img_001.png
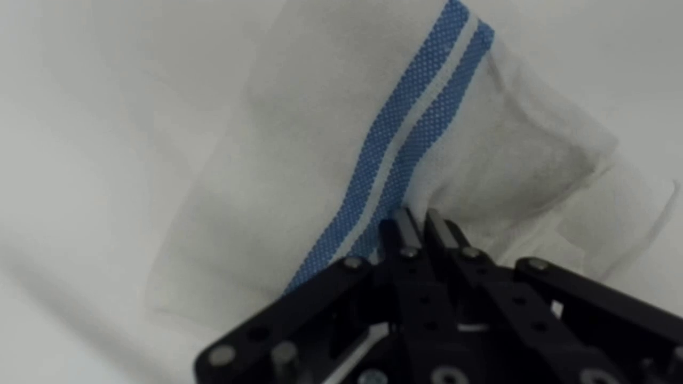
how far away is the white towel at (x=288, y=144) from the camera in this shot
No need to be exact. The white towel at (x=288, y=144) sits about 17 centimetres away.
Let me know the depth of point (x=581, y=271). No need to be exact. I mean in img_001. 18 centimetres from the camera.
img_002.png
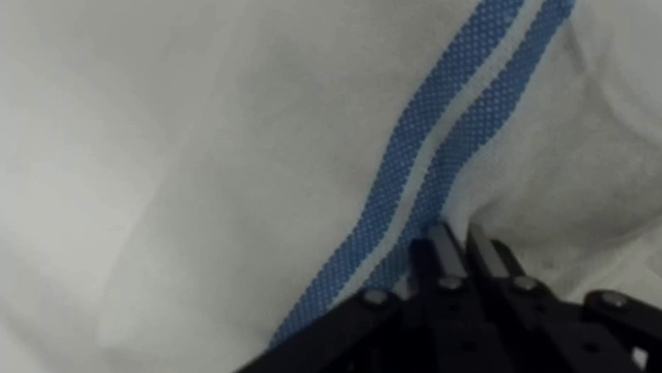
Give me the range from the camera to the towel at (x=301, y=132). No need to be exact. Looks like 17 centimetres.
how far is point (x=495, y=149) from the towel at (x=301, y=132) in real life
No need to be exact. Best guess: 6 centimetres.
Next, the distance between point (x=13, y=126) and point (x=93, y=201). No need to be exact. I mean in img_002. 3 centimetres
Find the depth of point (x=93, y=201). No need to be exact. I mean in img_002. 18 centimetres.
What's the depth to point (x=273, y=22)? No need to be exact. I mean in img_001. It's 17 centimetres away.
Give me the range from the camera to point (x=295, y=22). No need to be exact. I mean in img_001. 16 centimetres.
